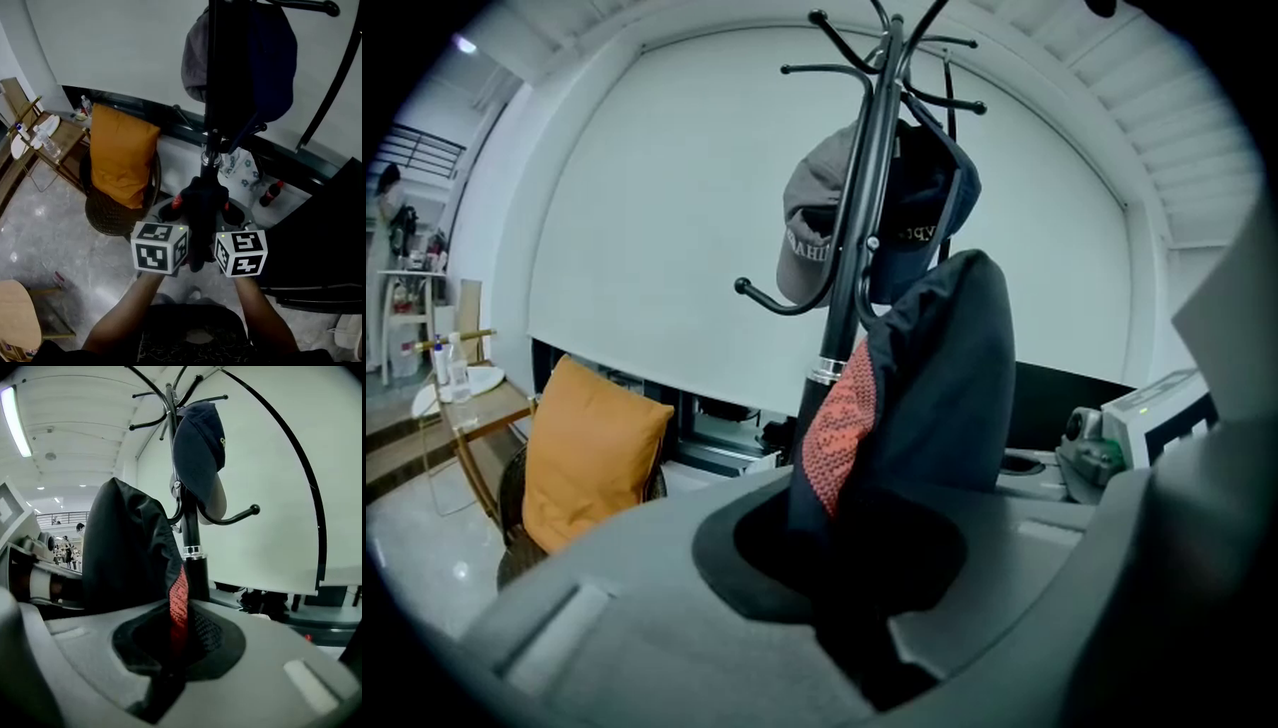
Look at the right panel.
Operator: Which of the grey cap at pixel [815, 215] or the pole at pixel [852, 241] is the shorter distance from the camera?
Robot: Looking at the grey cap at pixel [815, 215] and the pole at pixel [852, 241], what sits nearer the lens is the pole.
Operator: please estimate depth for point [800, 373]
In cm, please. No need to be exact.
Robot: Relative to the camera, point [800, 373] sits at a depth of 59 centimetres.
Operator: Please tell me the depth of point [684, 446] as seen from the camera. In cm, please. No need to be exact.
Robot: From the lens, point [684, 446] is about 76 centimetres away.
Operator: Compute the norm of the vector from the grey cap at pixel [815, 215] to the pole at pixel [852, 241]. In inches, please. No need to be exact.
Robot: The Euclidean distance from the grey cap at pixel [815, 215] to the pole at pixel [852, 241] measures 3 inches.
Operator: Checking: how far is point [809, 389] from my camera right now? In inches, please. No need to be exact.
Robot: The distance from the camera to point [809, 389] is 8 inches.
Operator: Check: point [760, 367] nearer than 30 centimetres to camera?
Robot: No
